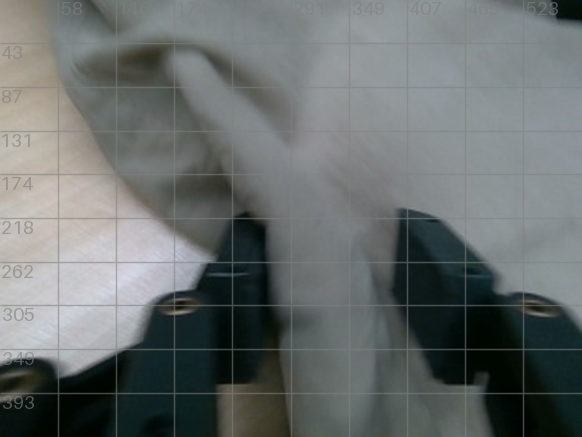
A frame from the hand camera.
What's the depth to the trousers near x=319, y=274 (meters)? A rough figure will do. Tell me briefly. Close to 0.09 meters.
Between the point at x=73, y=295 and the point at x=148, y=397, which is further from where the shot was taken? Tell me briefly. Farther: the point at x=73, y=295
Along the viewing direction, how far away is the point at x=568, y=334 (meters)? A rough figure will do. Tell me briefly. 0.06 meters.
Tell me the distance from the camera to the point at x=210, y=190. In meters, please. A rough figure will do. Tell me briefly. Somewhere near 0.10 meters.
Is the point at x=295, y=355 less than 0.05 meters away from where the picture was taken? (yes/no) No.
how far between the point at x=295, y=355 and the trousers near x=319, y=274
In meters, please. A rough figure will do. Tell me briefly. Around 0.02 meters.
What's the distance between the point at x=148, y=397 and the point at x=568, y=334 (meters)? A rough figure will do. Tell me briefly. They're about 0.06 meters apart.
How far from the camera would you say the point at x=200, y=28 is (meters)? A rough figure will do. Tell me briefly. About 0.12 meters.
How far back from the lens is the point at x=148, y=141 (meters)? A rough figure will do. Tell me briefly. Roughly 0.11 meters.
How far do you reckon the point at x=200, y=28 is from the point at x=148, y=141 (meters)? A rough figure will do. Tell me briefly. approx 0.04 meters
